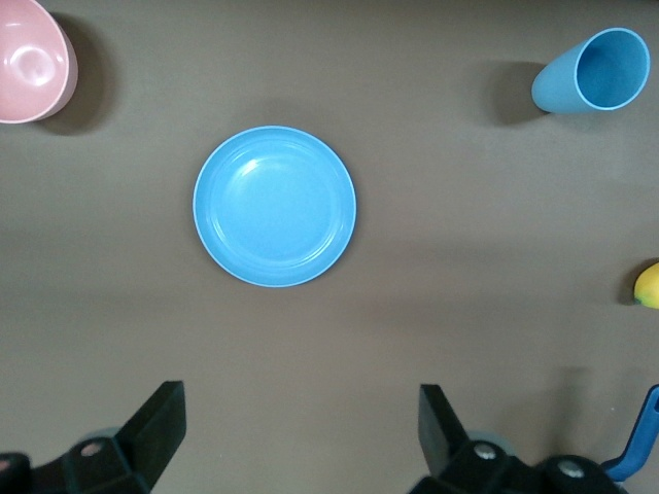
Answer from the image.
Figure out whether the point at (487, 477) or the point at (37, 388) is nearer the camera.
A: the point at (487, 477)
B: the point at (37, 388)
Answer: A
What's the distance from my viewpoint to the blue plate near (275, 206)?
A: 51 centimeters
B: 93 centimeters
C: 171 centimeters
Answer: A
Depth of the point at (196, 204) from the viewer?
A: 201 centimeters
B: 99 centimeters
C: 49 centimeters
Answer: C
Any idea how far the point at (379, 177) is from the blue plate near (275, 206)?
A: 14 centimeters
B: 30 centimeters
Answer: A
Distance of the point at (171, 133) from the lens?
A: 49 centimeters
B: 81 centimeters
Answer: A
